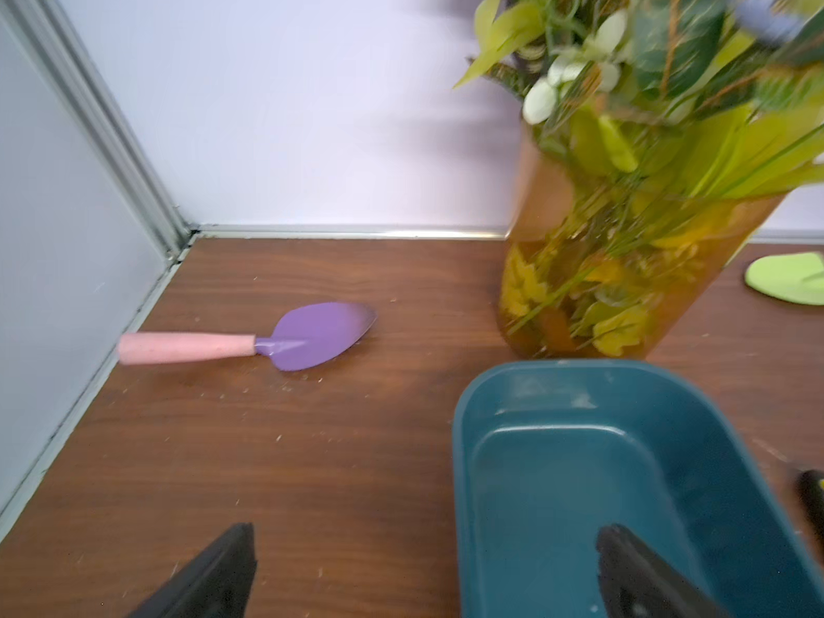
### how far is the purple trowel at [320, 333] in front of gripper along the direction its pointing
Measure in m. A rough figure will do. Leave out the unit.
0.23

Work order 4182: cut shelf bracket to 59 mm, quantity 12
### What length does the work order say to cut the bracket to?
The bracket should be cut to 59 mm.

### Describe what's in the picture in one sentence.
A purple trowel with a pink handle lies on a brown wood-look surface near a blue-teal tray and an amber see-through vase of greenery, with dark gripper fingers at the bottom edge.

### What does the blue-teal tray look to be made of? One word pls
Plastic

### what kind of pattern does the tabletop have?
brown wood grain

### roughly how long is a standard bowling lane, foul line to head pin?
60 feet, about 18.3 m

